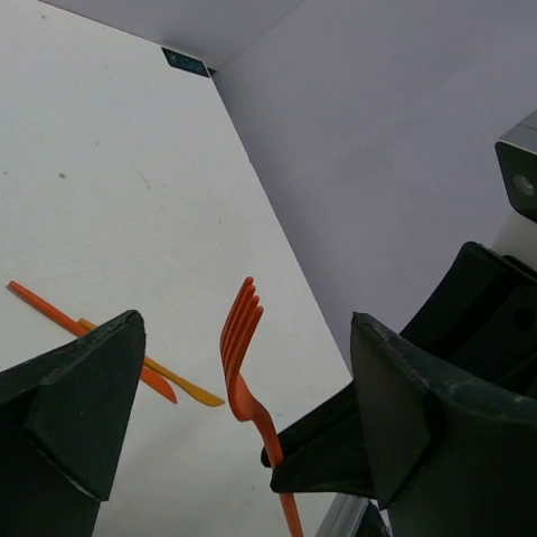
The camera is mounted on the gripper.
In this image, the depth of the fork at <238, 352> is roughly 0.14 m.
